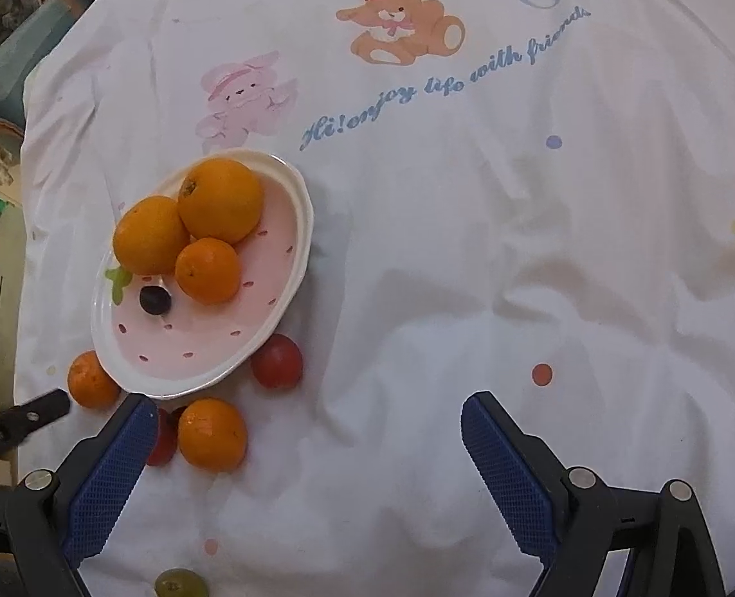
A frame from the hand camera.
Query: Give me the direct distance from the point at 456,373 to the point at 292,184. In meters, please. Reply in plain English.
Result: Measured in 3D, the distance from the point at 456,373 to the point at 292,184 is 0.159 m.
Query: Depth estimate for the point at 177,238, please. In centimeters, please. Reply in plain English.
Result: The z-distance from the camera to the point at 177,238 is 26.0 cm.
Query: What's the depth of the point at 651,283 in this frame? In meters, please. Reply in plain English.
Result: Seen from the camera, the point at 651,283 lies at a depth of 0.173 m.
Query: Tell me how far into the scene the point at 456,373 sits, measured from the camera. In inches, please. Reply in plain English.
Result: The z-distance from the camera to the point at 456,373 is 7.6 in.
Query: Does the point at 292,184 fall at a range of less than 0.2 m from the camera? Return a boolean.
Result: false
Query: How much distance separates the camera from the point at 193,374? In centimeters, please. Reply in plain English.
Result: The camera sees the point at 193,374 at a depth of 22.8 cm.
